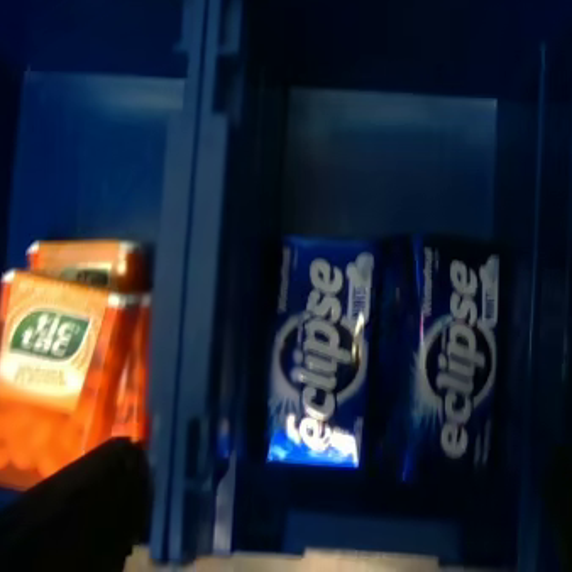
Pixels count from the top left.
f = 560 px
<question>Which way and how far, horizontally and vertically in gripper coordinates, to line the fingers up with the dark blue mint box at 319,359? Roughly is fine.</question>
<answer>You'd move 13 mm left and 36 mm down.</answer>
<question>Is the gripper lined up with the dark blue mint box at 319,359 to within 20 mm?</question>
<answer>No.</answer>
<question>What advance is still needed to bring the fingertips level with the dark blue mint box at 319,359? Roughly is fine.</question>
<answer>72 mm more.</answer>
